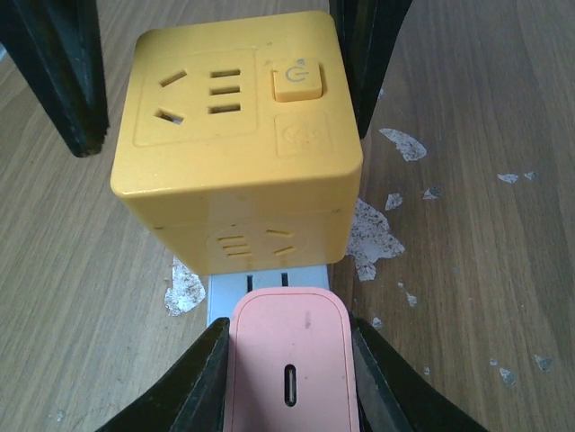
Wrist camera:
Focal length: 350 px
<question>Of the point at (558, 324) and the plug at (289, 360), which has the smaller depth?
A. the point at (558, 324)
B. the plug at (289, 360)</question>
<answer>B. the plug at (289, 360)</answer>
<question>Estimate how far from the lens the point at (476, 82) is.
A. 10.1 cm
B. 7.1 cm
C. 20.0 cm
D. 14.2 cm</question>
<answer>C. 20.0 cm</answer>
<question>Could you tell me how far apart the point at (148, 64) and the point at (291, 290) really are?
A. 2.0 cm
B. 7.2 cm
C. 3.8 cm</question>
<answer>B. 7.2 cm</answer>
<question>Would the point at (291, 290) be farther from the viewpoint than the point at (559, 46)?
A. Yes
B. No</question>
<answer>B. No</answer>
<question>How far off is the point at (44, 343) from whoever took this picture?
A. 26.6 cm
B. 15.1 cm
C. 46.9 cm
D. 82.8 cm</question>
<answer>B. 15.1 cm</answer>
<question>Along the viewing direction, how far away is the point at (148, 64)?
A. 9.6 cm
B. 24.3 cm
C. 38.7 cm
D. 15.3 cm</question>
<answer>A. 9.6 cm</answer>
